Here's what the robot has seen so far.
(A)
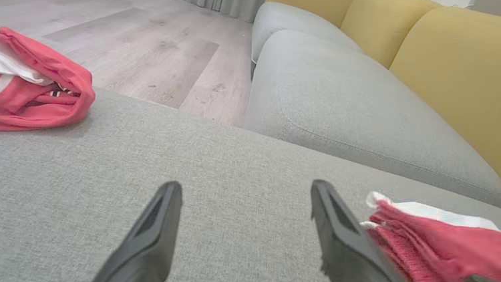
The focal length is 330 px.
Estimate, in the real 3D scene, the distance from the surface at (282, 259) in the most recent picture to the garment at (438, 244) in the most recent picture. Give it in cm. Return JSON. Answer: {"answer_cm": 11.2}
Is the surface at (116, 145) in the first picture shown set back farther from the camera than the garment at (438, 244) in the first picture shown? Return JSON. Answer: {"answer": true}
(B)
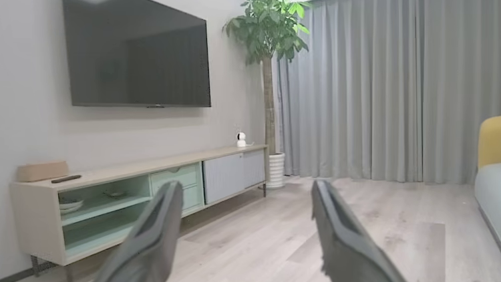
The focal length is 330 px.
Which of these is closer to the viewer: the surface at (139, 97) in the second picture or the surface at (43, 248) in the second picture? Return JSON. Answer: {"answer": "surface at (43, 248) in the second picture"}
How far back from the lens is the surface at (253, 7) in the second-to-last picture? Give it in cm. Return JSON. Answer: {"answer_cm": 353.6}
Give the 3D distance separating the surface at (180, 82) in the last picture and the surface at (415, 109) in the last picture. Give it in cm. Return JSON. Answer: {"answer_cm": 239.8}
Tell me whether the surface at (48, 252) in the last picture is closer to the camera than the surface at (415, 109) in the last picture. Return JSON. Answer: {"answer": true}
